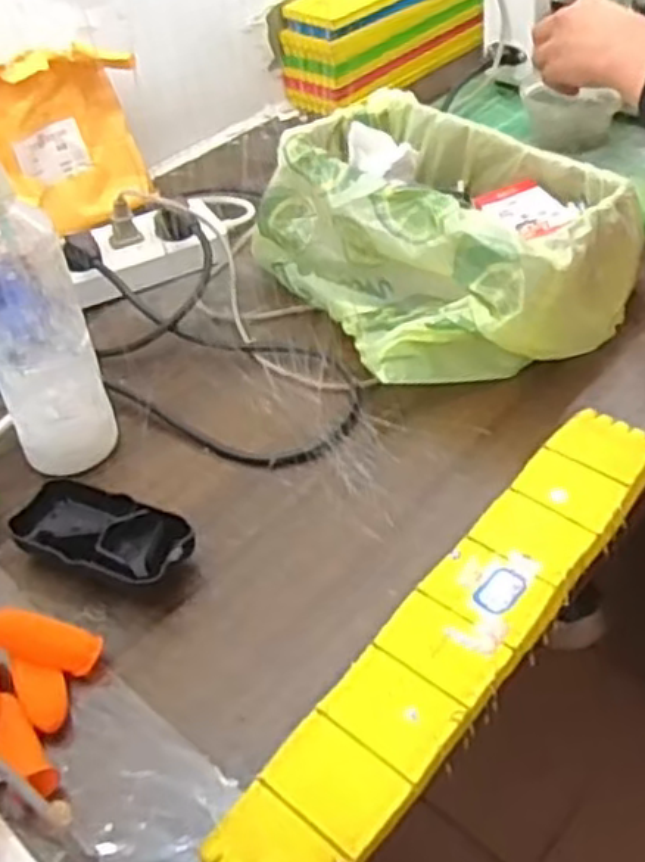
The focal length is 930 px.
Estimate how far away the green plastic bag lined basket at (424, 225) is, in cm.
71.2
